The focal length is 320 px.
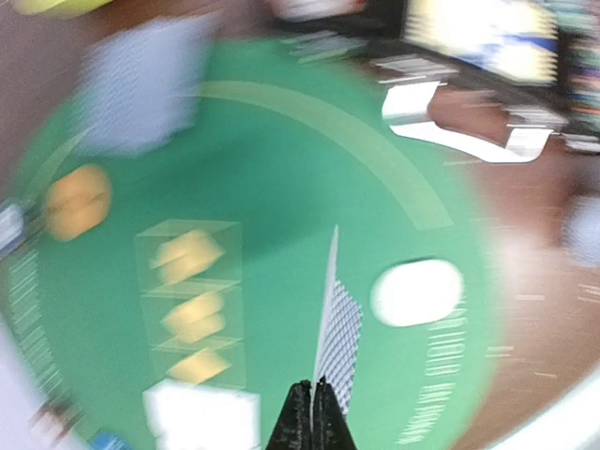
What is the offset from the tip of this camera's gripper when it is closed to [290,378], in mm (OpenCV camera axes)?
(-15, 58, 130)

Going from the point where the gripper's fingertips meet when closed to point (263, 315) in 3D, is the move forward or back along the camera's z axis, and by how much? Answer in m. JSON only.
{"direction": "forward", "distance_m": 0.122}

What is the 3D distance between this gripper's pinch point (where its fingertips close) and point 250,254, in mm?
128

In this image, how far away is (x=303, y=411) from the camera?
0.241ft

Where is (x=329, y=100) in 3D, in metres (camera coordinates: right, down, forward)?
(0.013, -0.087, 0.193)

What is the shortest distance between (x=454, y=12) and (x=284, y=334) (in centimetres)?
25.5

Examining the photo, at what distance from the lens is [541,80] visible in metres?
0.162

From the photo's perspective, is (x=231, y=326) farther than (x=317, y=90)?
Yes

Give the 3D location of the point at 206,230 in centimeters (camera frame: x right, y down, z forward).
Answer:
(-6.9, -0.3, 20.6)

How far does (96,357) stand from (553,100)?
1.378 feet

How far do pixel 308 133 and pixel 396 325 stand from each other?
147 millimetres

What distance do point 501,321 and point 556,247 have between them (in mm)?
81

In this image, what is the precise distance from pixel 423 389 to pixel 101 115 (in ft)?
1.075

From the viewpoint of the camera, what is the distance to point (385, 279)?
211 millimetres

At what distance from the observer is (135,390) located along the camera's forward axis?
226 millimetres

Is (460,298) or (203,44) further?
(460,298)

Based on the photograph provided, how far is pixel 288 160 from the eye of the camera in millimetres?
199

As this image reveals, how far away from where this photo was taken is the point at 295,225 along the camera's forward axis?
20.6 centimetres

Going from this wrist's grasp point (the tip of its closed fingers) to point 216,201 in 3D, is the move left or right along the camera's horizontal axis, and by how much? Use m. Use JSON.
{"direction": "left", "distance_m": 0.063}

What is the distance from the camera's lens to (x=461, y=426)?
0.236m

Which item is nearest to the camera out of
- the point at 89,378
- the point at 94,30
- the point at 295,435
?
the point at 295,435

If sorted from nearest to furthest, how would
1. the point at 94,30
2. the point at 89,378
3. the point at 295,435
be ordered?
1. the point at 295,435
2. the point at 94,30
3. the point at 89,378

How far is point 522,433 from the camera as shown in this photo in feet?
0.800

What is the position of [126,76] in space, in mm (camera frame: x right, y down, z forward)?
(-132, -113, 182)

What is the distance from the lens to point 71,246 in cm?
20.7

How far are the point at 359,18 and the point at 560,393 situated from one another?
39.9cm
